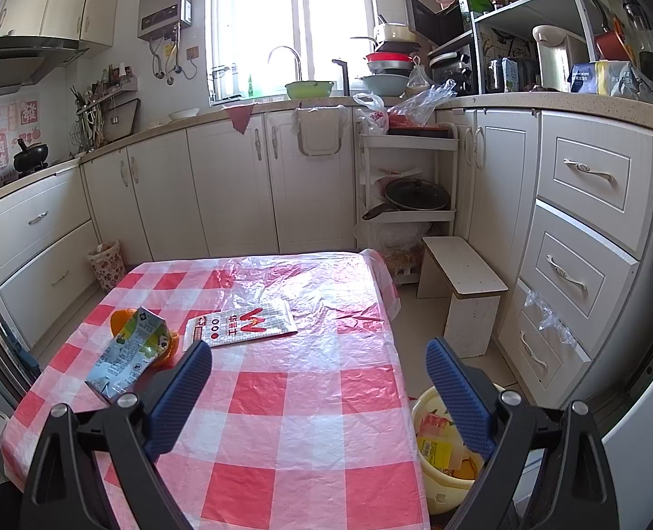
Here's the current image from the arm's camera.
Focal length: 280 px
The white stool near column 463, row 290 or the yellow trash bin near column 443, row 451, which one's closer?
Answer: The yellow trash bin
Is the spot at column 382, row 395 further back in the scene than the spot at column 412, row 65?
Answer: No
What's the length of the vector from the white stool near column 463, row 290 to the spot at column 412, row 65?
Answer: 112 cm
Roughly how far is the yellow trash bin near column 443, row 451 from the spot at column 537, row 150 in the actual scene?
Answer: 70 cm
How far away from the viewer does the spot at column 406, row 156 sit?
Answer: 110 cm
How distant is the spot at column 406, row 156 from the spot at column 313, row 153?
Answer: 40 cm
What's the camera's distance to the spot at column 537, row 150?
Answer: 48 cm
